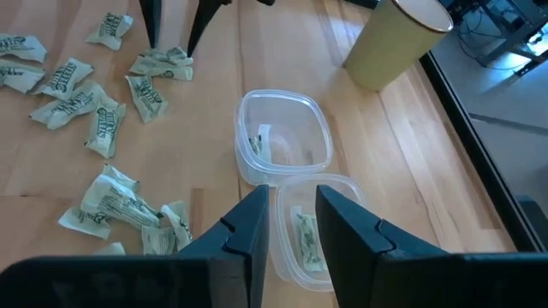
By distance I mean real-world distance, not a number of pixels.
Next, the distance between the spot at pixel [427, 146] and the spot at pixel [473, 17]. ~3.59 metres
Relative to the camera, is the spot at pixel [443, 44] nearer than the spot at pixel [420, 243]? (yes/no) no
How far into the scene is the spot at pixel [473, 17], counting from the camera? ~3.01 metres
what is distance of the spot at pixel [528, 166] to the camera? ~2.04 metres
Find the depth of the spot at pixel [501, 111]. ~2.33 metres
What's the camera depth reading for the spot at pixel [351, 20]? ~0.51 metres
